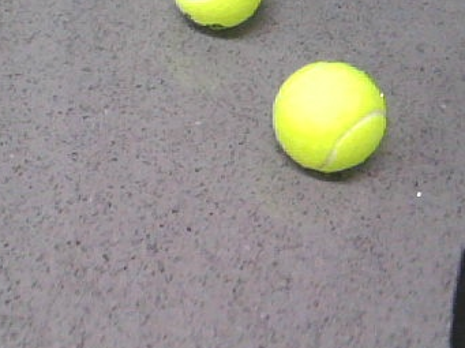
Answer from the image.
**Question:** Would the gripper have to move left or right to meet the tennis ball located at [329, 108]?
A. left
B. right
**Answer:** B

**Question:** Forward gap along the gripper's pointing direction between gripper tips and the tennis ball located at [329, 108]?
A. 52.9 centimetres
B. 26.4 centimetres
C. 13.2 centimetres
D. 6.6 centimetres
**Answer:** B

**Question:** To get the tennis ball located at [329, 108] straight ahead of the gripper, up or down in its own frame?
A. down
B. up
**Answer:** A

